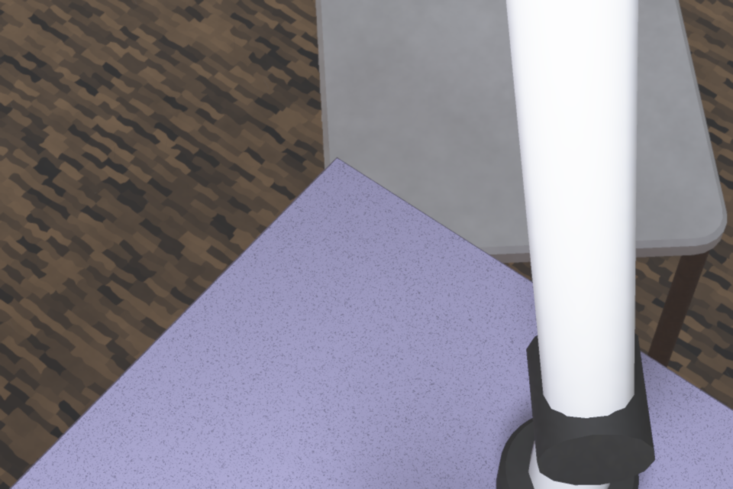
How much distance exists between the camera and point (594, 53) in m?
0.624

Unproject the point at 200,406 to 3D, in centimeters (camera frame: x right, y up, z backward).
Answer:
(-11.7, -11.4, -108.0)

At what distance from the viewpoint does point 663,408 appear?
1.085 meters

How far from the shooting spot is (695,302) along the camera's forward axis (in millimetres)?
2165

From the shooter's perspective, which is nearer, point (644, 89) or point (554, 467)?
point (554, 467)

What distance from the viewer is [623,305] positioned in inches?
31.61

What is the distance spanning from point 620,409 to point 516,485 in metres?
0.138

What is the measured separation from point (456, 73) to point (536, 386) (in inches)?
35.70

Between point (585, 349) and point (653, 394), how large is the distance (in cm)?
28.2

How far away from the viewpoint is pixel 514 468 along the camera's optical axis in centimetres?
101.9

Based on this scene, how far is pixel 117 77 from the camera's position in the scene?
2.374 m

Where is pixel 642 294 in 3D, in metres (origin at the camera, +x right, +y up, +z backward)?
(0.390, -0.071, -2.171)

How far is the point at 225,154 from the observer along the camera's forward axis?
2.295 meters

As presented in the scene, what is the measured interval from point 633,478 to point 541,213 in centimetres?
34.2

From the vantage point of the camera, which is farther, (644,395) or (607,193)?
(644,395)

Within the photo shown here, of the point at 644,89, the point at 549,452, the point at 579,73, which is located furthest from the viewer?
the point at 644,89

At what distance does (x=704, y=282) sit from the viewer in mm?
2183

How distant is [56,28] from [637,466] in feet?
5.590

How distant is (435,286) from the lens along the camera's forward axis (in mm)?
1138

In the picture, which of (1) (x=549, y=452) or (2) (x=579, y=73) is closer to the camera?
(2) (x=579, y=73)

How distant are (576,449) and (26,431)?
1280mm

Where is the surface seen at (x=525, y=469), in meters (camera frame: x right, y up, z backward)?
(0.105, -0.149, -1.019)

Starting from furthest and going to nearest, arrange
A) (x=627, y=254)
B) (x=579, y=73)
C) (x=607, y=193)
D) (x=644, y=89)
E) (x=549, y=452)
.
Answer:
(x=644, y=89) > (x=549, y=452) > (x=627, y=254) > (x=607, y=193) > (x=579, y=73)
